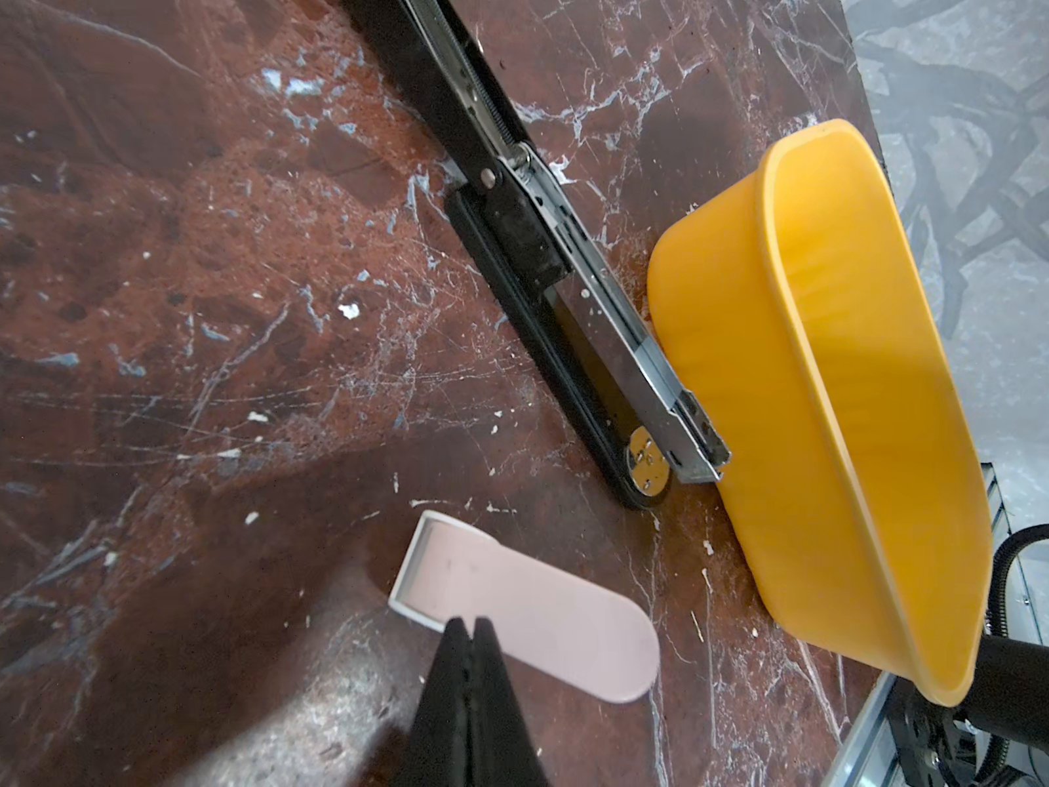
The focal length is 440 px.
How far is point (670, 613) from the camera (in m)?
0.20
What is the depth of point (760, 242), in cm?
16.3
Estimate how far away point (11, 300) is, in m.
0.10
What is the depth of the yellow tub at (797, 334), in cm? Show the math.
Real size ≈ 20.7 cm
Edges: (744, 177), (914, 681)
Size in the image = sqrt((914 - 744)^2 + (681 - 177)^2) = 532 px
Distance from the camera = focal length * real size / size in the image = 440 * 20.7 / 532 = 17.1 cm
